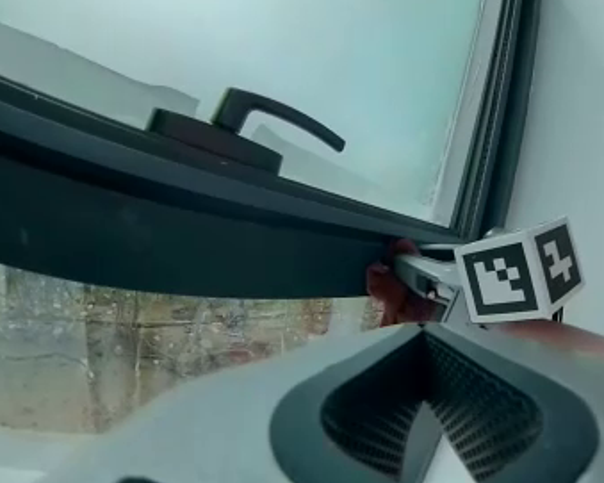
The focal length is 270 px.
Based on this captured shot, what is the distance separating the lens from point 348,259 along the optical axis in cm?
29.3

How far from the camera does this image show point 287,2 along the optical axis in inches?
9.37

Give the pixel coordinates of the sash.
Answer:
[106,225]

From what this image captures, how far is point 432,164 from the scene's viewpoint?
0.429 metres

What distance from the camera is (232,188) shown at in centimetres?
20.3

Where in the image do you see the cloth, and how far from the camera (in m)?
(383, 293), 0.307 m

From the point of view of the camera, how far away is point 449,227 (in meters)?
0.424

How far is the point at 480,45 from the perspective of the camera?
381mm

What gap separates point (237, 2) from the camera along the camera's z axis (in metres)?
0.220

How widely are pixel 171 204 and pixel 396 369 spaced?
0.587 ft

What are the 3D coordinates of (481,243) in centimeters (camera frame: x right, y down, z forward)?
(12.9, 0.5, 16.8)

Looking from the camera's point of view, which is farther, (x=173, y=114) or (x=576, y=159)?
(x=576, y=159)

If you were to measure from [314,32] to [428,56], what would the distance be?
8.97 inches

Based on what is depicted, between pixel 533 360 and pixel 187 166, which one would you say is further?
pixel 187 166

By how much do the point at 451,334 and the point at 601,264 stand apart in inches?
17.40

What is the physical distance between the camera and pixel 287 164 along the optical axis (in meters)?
0.302

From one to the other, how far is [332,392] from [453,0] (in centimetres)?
62.3

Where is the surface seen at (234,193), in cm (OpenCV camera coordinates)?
(-5.0, -3.4, 20.5)

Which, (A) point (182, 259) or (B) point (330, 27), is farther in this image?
(B) point (330, 27)
